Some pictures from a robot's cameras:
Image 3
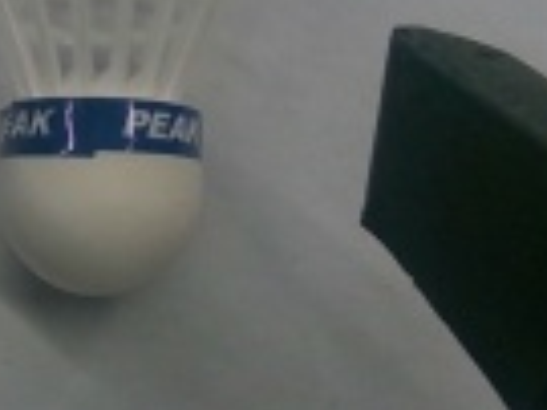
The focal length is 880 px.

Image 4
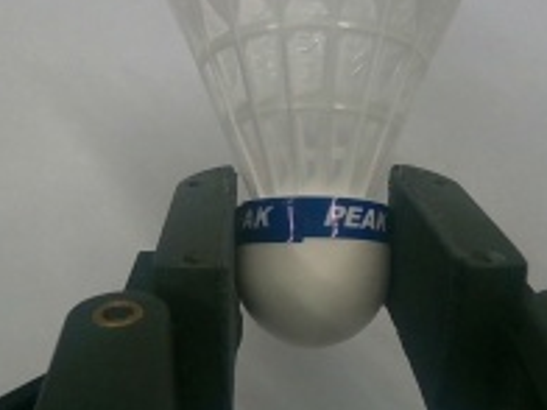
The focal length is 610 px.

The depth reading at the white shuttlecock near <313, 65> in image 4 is 8.9 cm.
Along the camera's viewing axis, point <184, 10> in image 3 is 10.5 cm out.
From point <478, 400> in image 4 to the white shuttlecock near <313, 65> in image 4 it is 5.2 cm.
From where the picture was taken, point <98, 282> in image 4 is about 14.8 cm away.
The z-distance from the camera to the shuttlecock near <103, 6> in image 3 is 10.0 cm.
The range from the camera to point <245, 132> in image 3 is 13.4 cm.
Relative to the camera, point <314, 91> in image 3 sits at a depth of 13.9 cm.
